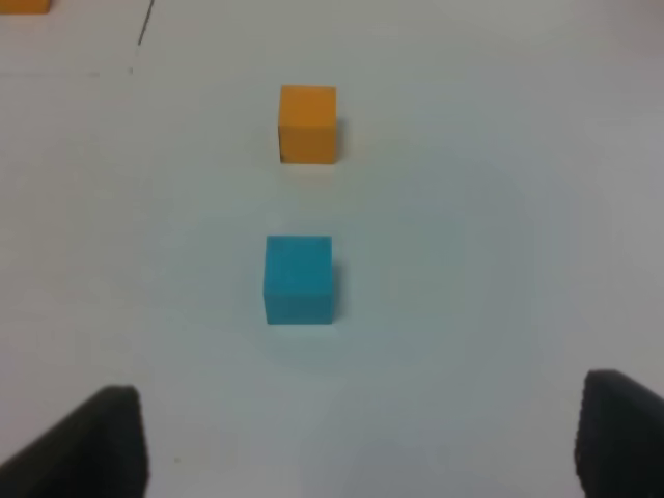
what is distance of the surface at (513, 241) to the camera Answer: 17.8 inches, roughly.
what is distance of the surface at (87, 57) to the camera Answer: 21.6 inches, roughly.
what is distance of the surface at (418, 344) to the camera Answer: 15.7 inches, roughly.
what is distance of the surface at (465, 114) to the camera Answer: 20.7 inches, roughly.
what is distance of the surface at (190, 54) to the camera Answer: 22.0 inches, roughly.
what is distance of the surface at (6, 289) to the camera Answer: 16.2 inches, roughly.
From the camera, how far is the surface at (199, 342)? Answer: Estimated at 15.6 inches.
